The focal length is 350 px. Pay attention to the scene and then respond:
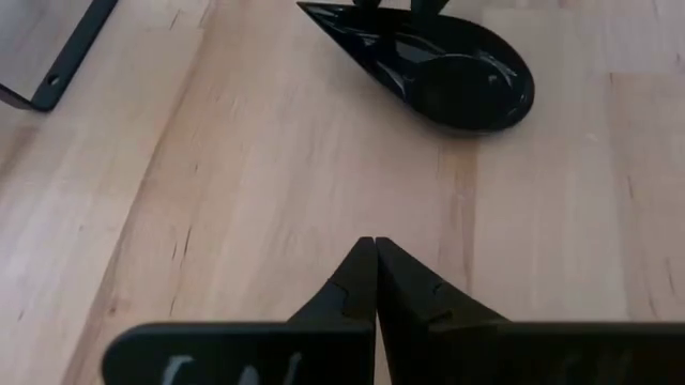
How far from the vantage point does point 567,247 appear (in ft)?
0.381

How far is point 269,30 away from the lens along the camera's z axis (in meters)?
0.175

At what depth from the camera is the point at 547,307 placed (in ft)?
0.362

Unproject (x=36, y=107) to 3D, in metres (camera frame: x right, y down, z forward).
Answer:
(-0.158, -0.046, 0.176)

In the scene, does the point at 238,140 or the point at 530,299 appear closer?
the point at 530,299

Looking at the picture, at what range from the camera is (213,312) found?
0.414ft

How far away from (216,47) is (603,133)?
0.582 ft

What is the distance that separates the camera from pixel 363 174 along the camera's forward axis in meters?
0.138

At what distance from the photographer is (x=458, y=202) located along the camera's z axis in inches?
5.02

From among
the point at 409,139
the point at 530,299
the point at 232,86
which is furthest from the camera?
the point at 232,86

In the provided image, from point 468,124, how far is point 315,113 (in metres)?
0.064

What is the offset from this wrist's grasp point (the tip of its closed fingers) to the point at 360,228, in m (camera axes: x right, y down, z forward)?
(-0.005, -0.007, 0.020)

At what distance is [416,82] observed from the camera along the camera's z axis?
0.416ft

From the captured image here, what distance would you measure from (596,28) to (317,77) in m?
0.122

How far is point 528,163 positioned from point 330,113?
0.267ft

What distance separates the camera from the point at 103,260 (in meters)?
0.141

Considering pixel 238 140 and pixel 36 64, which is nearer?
pixel 238 140

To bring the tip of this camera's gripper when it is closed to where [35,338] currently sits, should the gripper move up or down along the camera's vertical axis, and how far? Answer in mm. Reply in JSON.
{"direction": "down", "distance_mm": 36}

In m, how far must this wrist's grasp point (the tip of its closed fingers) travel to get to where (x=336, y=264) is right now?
0.022

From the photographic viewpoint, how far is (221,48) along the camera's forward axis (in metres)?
0.176

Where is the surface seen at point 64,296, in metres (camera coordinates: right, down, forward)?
(-0.112, 0.040, 0.138)

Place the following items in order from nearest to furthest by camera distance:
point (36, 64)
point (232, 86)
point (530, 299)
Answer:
point (530, 299), point (232, 86), point (36, 64)

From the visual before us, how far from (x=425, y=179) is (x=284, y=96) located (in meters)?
0.075

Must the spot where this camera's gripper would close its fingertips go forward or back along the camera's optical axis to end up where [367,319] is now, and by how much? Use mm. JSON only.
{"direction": "back", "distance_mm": 50}

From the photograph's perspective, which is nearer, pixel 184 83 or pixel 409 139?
pixel 409 139

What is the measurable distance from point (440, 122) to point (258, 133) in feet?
0.254

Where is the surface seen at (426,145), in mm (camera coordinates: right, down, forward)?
(32, -20, 138)
